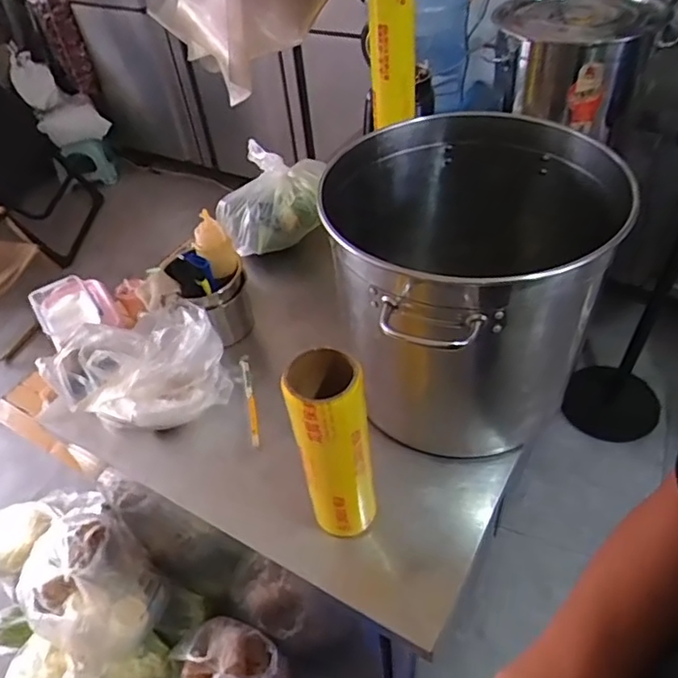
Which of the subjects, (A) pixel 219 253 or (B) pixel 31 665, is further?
(B) pixel 31 665

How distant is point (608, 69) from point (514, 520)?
3.942 feet

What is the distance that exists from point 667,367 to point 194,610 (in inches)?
64.51

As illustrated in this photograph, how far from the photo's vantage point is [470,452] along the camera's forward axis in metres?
0.911

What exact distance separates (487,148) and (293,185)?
19.72 inches

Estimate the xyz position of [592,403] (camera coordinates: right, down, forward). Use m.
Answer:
(0.830, 0.210, 1.876)

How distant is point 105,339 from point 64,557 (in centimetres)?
65.8

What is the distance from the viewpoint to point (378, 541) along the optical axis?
2.787ft

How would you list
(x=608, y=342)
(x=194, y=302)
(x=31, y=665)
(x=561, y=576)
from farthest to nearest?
(x=608, y=342)
(x=561, y=576)
(x=31, y=665)
(x=194, y=302)

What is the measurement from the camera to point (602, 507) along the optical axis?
1.716m

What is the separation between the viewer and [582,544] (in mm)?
1638

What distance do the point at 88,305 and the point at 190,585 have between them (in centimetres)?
81.8

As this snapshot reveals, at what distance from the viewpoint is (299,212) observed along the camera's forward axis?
127.6 centimetres

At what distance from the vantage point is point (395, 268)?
25.96 inches

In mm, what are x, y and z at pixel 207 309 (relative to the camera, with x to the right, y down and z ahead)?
(-246, -55, 1075)

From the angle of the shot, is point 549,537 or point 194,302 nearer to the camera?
point 194,302

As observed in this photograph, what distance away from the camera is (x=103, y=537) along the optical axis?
54.79 inches

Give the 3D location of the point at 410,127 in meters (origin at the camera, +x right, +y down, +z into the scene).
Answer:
(0.114, -0.337, 0.915)

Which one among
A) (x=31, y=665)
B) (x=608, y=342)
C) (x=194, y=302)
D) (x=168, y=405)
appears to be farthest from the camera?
(x=608, y=342)

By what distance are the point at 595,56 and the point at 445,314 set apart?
0.806m

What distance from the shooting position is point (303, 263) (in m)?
1.371

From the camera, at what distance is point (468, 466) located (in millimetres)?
915
